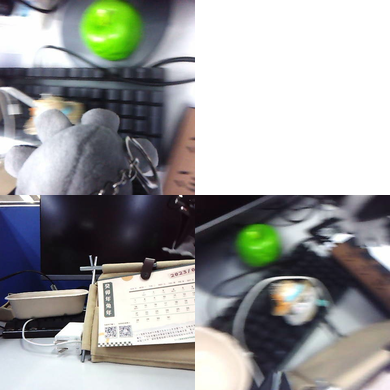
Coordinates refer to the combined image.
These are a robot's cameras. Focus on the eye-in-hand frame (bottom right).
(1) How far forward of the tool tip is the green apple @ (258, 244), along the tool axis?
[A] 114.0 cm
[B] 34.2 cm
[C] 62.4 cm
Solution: [B]
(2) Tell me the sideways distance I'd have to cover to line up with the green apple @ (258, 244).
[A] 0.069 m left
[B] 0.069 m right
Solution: [A]
